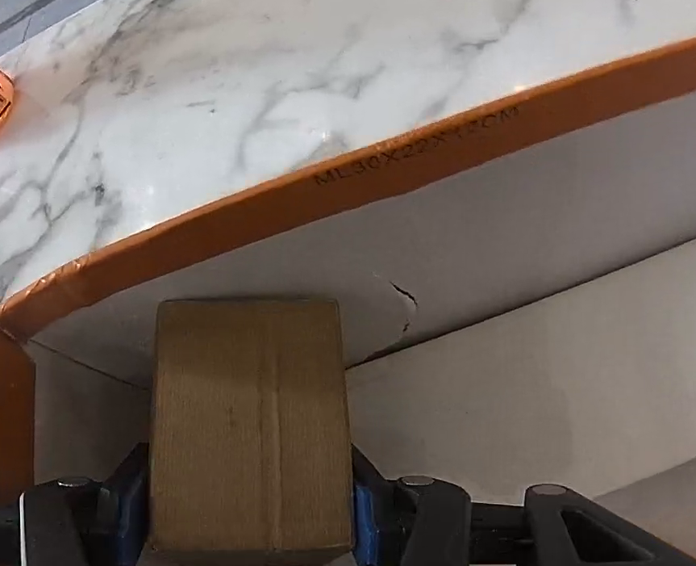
For the surface at 522,34 versus the surface at 647,207, the deeper object is the surface at 522,34.
Between the surface at 206,497 and the surface at 586,211, the object deeper in the scene is the surface at 586,211.
The real-world distance between the surface at 2,381 and the surface at 522,34 is approximately 248 millimetres.
